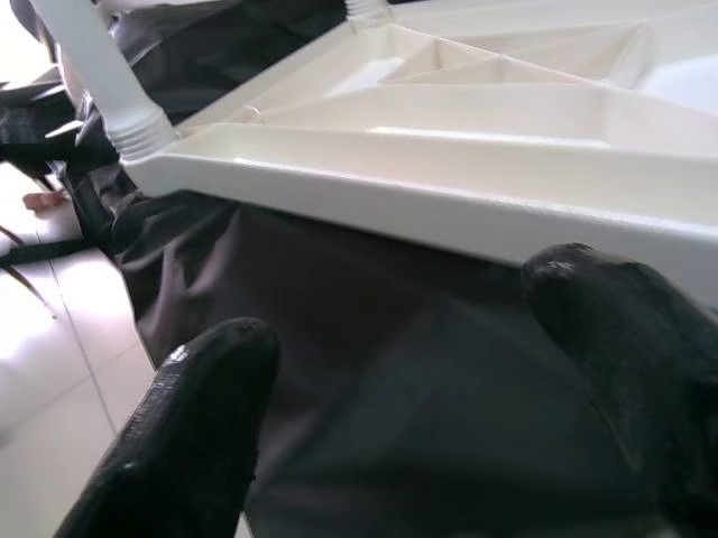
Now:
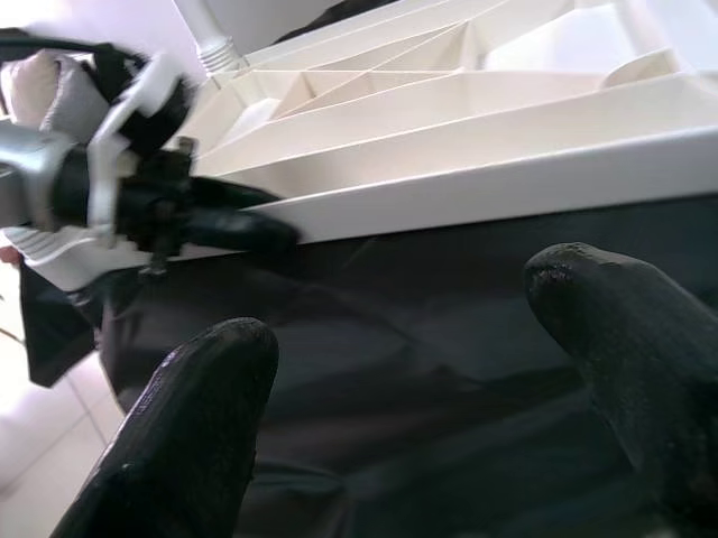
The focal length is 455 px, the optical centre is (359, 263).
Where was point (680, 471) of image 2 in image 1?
on the gripper
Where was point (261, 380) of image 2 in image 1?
on the gripper
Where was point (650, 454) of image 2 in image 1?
on the gripper
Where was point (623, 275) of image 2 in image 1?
on the gripper
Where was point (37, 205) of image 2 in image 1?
moved
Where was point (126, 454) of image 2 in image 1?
on the gripper
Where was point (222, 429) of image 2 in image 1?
on the gripper
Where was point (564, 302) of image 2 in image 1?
on the gripper
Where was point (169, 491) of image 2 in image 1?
on the gripper
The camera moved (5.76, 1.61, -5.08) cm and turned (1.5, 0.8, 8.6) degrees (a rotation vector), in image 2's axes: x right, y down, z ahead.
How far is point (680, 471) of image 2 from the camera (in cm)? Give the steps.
In image 1: it moves with the camera, so can't triangulate
Depth by eye ≈ 6.1 cm
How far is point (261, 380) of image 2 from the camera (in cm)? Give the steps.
In image 1: it moves with the camera, so can't triangulate
Depth by eye ≈ 9.1 cm
